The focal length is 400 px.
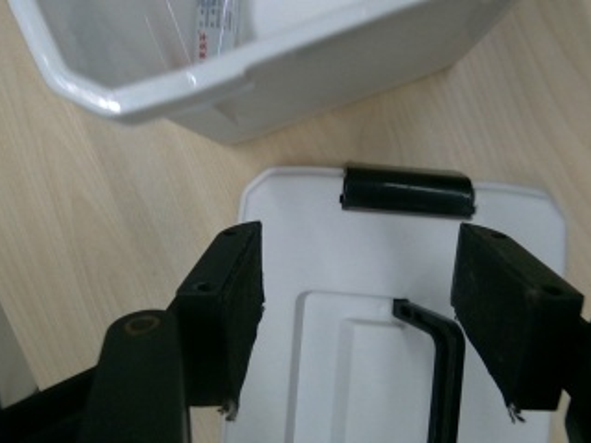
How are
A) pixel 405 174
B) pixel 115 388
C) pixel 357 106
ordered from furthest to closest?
pixel 357 106 > pixel 405 174 > pixel 115 388

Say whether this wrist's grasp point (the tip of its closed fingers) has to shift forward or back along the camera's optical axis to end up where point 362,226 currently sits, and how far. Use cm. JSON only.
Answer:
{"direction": "forward", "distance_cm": 12.2}

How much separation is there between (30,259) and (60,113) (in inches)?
3.50

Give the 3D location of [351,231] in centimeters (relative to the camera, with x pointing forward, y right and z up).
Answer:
(23.5, 3.3, -0.6)

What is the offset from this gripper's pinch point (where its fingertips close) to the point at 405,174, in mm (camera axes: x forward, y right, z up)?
(99, 43, 32)

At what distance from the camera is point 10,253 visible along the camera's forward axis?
250mm

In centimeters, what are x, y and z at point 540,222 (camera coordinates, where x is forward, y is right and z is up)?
(22.6, 14.3, -0.1)

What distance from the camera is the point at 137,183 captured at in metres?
0.24

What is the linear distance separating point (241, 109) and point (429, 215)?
11.4cm

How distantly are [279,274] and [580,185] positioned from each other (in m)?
0.19

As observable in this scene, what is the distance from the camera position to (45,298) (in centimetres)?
24.9

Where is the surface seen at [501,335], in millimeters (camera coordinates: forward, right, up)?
(77, 41, -23)

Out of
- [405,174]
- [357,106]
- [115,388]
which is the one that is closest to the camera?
[115,388]

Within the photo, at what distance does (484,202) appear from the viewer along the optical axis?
229 mm

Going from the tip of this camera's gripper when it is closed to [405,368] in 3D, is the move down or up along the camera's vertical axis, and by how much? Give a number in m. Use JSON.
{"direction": "down", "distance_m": 0.082}

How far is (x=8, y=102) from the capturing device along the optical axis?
24.6 centimetres

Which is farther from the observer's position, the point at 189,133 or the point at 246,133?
the point at 189,133

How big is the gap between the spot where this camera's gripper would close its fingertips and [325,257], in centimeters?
12.7

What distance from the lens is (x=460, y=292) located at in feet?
0.32

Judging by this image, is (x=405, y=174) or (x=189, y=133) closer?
(x=405, y=174)

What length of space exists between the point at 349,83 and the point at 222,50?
0.09m

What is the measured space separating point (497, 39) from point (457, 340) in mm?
177

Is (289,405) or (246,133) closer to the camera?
(246,133)

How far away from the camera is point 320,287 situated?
239 millimetres

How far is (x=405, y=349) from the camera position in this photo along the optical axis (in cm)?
23.8

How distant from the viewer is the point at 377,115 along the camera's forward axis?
233 mm

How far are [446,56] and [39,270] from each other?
261 mm
